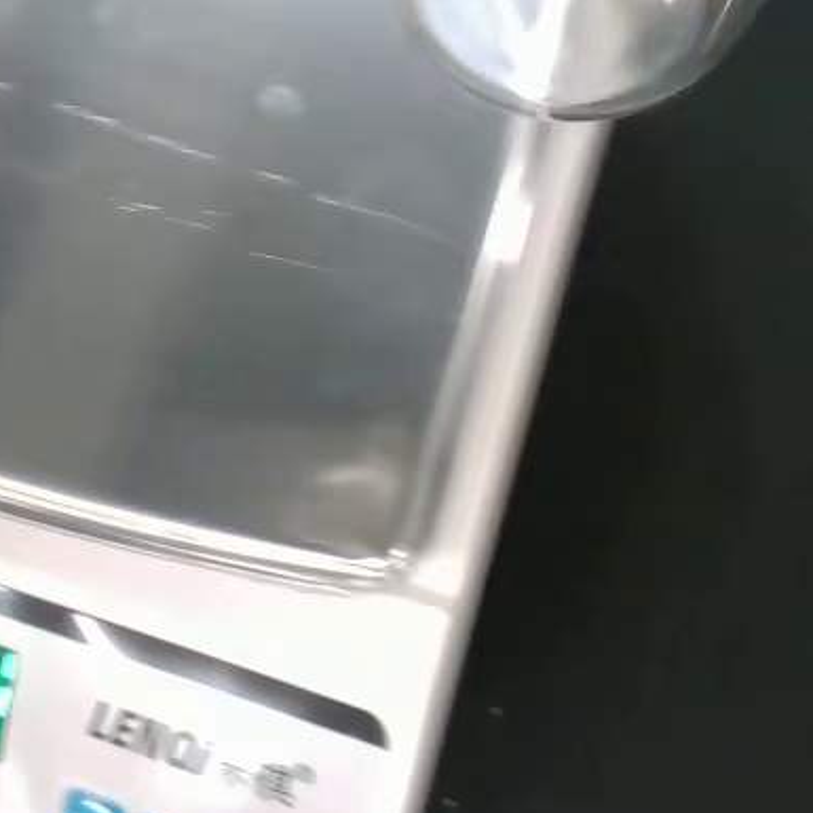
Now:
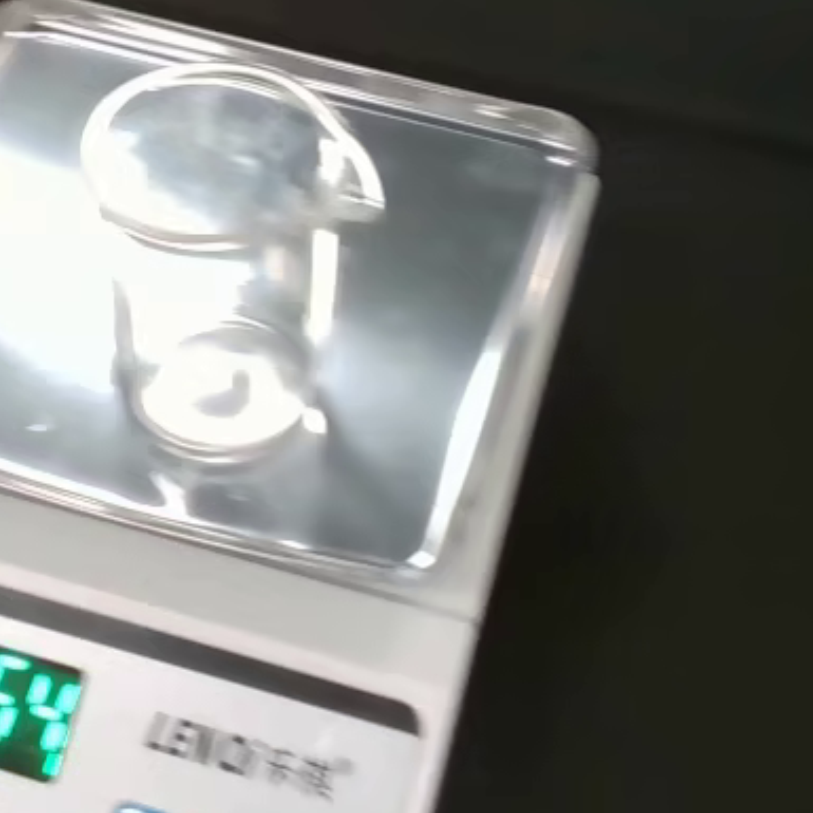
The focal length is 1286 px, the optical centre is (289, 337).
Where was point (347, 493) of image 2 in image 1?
[298, 471]
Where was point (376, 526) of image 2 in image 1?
[330, 520]
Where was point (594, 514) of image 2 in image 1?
[661, 379]
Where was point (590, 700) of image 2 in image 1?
[631, 620]
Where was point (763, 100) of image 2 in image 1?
out of view
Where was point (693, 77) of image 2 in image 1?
out of view
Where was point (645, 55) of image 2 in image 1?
out of view
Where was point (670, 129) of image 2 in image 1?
out of view
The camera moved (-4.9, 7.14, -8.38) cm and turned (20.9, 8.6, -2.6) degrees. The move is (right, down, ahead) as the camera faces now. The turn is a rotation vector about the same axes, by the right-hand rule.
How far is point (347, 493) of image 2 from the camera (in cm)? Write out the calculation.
Same point in image 1: (298, 471)
Lens distortion: small
Corrected for the turn = (298, 471) rotated by (-20.9, -8.6, 2.6) degrees = (73, 989)
Disparity in y = 989 - 493 = 496 px
Pixels from centre = 989 - 337 = 652 px
Depth = (focal length * move down - pixels from centre * move ahead) / disparity = (1286 * 7.14 - 652 * (-8.38)) / 496 = (9182.04 - (-5463.76)) / 496 = 14645.8 / 496 = 29.5 cm
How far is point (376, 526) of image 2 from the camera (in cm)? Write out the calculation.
Same point in image 1: (330, 520)
Lens distortion: small
Corrected for the turn = (330, 520) rotated by (-20.9, -8.6, 2.6) degrees = (105, 1051)
Disparity in y = 1051 - 526 = 525 px
Pixels from centre = 1051 - 337 = 714 px
Depth = (focal length * move down - pixels from centre * move ahead) / disparity = (1286 * 7.14 - 714 * (-8.38)) / 525 = (9182.04 - (-5983.32)) / 525 = 15165.36 / 525 = 28.9 cm
